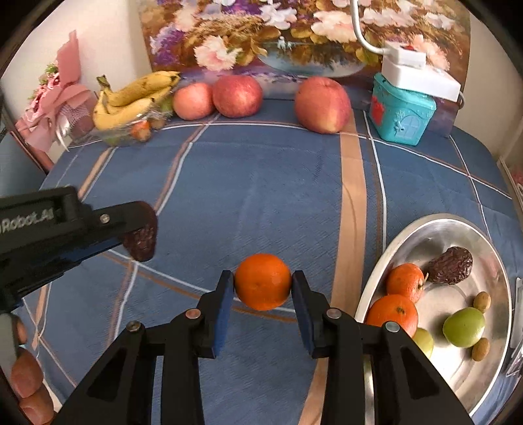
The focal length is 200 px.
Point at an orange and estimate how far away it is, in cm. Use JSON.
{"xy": [262, 278], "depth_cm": 11.1}
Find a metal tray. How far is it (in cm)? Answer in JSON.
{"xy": [425, 238], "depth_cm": 13.5}
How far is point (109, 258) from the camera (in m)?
0.18
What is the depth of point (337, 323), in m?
0.07
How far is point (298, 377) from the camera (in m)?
0.12
